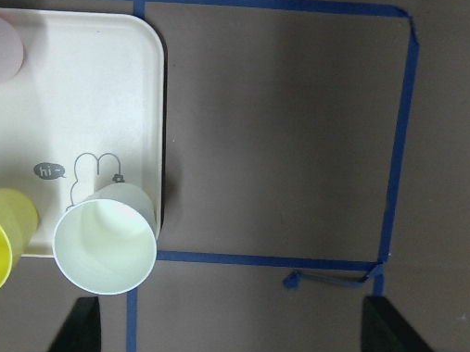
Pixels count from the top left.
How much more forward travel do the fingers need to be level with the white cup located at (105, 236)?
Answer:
23.3 centimeters in the pointing direction.
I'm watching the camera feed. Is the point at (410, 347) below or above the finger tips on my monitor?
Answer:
The point at (410, 347) appears below the finger tips in the picture.
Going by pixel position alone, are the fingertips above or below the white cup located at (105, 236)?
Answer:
In the photo, the fingertips are below the white cup located at (105, 236).
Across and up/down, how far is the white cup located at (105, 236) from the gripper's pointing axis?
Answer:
Move 10.3 centimeters to the left and 4.9 centimeters down.
